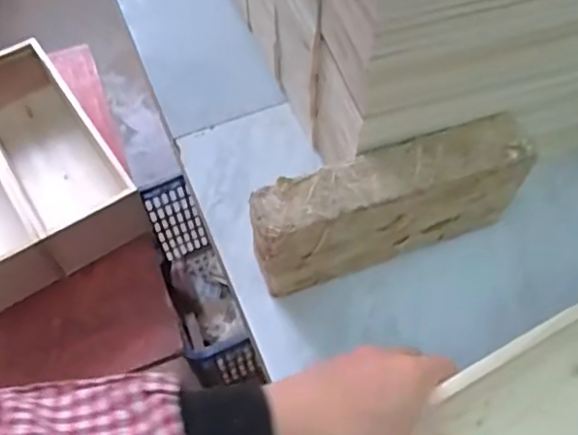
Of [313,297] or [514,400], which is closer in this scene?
[514,400]

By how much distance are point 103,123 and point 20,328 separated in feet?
1.140

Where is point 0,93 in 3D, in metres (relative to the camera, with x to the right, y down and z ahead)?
(-0.438, -0.188, 0.888)

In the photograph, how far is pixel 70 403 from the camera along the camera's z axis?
288mm

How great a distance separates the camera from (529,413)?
419 millimetres

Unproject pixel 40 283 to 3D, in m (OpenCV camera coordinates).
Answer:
(-0.320, 0.084, 0.752)

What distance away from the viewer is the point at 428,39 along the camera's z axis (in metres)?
0.359

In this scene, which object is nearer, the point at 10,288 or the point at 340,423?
the point at 340,423

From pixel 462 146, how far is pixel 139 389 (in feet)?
0.901

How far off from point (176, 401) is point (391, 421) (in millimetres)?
107

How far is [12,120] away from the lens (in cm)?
89.1

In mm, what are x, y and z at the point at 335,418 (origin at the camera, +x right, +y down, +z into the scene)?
(22, 97, 282)

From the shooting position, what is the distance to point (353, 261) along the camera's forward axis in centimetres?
46.3

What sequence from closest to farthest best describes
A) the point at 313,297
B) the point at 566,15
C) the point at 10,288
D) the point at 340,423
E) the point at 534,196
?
the point at 340,423 → the point at 566,15 → the point at 313,297 → the point at 534,196 → the point at 10,288

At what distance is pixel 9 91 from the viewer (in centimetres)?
89.6

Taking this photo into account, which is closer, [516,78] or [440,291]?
[516,78]

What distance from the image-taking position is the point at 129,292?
28.99 inches

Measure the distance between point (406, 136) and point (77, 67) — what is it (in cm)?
70.6

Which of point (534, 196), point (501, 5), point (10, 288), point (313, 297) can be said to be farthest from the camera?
point (10, 288)

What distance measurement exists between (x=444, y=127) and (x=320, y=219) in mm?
121

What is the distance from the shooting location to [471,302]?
1.534 ft

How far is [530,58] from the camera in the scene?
0.416m

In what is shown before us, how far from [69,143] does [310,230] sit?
62.3cm
